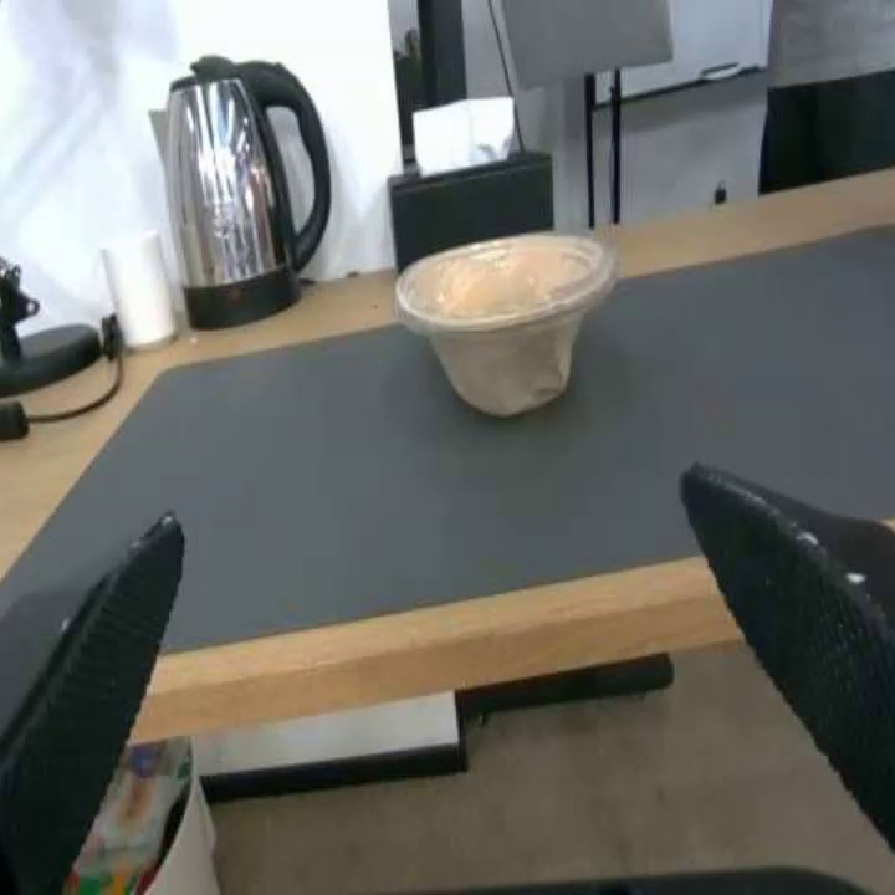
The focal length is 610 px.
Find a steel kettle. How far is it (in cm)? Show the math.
Pixel: (243, 252)
Edge pixels: (168, 197), (329, 181)
Size in the image = sqrt((329 - 168)^2 + (197 - 181)^2) = 162 px
Real size: about 19.8 cm
Distance = focal length * real size / size in the image = 610 * 19.8 / 162 = 74.6 cm
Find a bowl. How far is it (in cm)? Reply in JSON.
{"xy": [504, 337], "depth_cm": 35.0}
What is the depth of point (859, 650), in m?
0.078
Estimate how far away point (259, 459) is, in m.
0.427
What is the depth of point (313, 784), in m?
1.185
